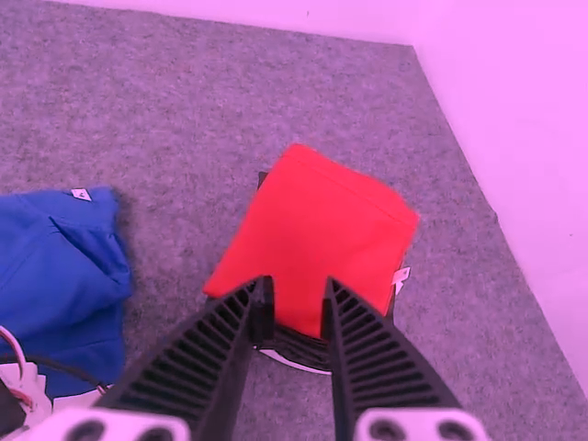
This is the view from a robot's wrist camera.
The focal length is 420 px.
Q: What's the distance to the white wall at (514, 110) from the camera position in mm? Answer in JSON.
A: {"value_mm": 486}
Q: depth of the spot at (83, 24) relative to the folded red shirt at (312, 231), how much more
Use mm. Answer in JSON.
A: {"value_mm": 94}
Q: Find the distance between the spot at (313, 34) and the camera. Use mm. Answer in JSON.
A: {"value_mm": 565}
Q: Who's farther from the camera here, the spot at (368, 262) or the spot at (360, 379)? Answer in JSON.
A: {"value": "spot at (368, 262)"}
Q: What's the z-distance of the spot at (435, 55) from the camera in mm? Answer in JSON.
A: {"value_mm": 598}
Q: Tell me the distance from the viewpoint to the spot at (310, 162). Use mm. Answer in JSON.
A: {"value_mm": 386}
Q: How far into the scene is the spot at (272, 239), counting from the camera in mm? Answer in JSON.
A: {"value_mm": 341}
